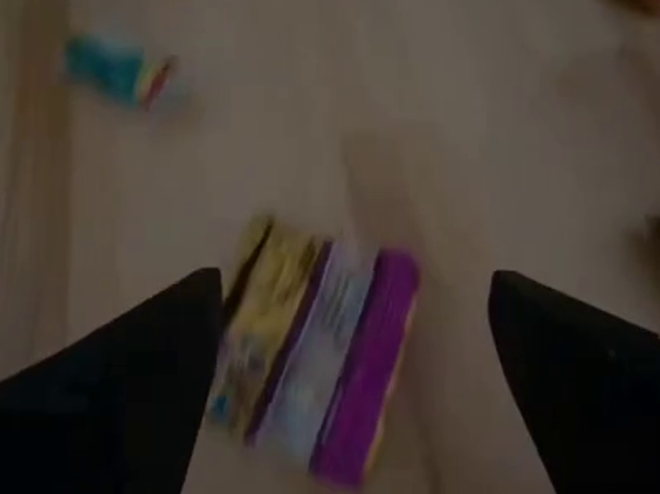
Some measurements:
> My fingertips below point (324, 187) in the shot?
Yes.
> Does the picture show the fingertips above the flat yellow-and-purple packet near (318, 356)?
Yes.
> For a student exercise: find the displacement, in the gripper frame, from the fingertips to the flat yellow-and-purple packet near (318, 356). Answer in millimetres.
Left 9 mm, down 57 mm, forward 59 mm.
